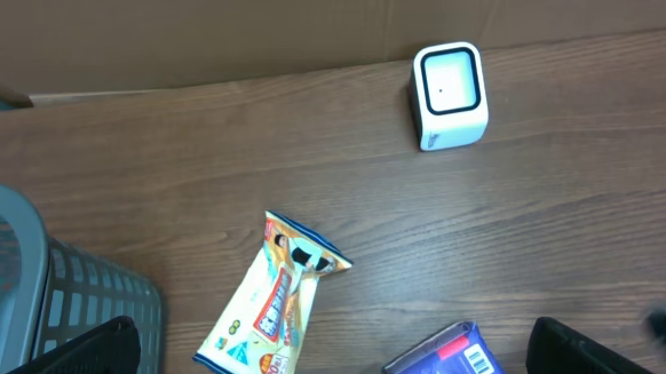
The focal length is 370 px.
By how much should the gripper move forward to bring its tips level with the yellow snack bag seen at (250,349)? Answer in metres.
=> 0.266
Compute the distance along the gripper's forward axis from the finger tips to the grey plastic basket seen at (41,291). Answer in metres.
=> 0.127
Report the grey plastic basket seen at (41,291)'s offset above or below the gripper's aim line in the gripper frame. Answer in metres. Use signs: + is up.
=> -0.088
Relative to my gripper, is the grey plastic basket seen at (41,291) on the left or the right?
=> left
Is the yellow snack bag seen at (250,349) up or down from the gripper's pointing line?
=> down
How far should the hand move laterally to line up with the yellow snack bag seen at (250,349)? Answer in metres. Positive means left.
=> 0.095
